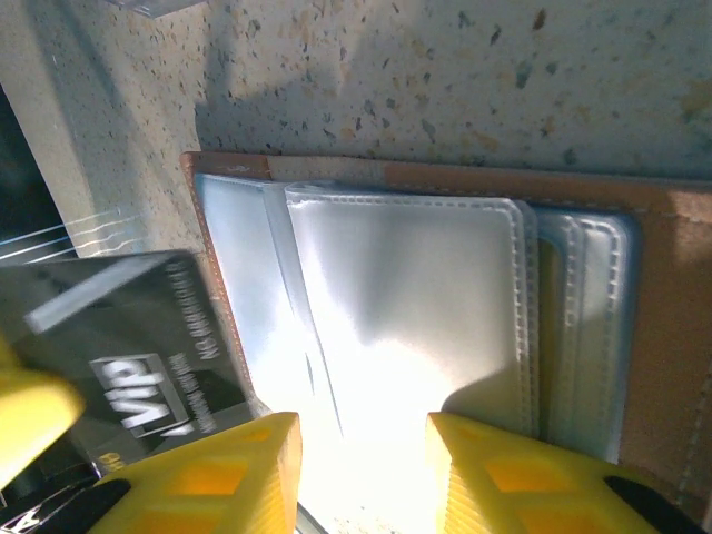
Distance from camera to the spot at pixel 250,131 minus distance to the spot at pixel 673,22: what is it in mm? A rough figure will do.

76

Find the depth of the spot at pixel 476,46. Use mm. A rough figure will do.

65

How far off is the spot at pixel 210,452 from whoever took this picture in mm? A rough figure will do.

71

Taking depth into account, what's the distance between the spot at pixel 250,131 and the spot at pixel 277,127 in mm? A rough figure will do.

14

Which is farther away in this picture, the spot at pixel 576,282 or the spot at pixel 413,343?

spot at pixel 413,343

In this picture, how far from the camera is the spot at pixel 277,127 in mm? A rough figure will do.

113

